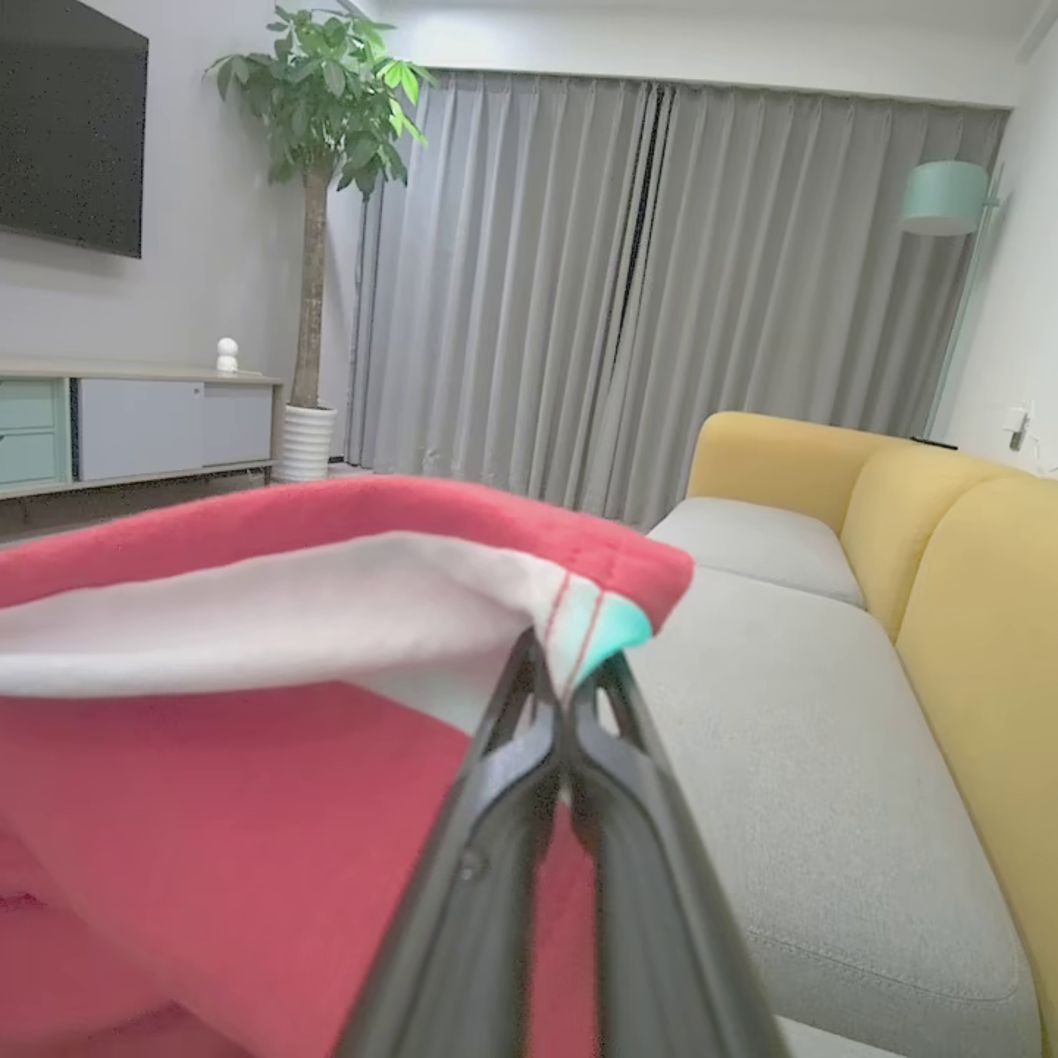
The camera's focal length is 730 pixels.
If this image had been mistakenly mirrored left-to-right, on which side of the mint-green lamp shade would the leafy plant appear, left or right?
Right

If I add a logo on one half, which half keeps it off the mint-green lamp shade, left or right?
Left

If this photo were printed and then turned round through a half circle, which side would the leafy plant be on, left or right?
Right

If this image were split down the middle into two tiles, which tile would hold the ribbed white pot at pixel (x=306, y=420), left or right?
Left

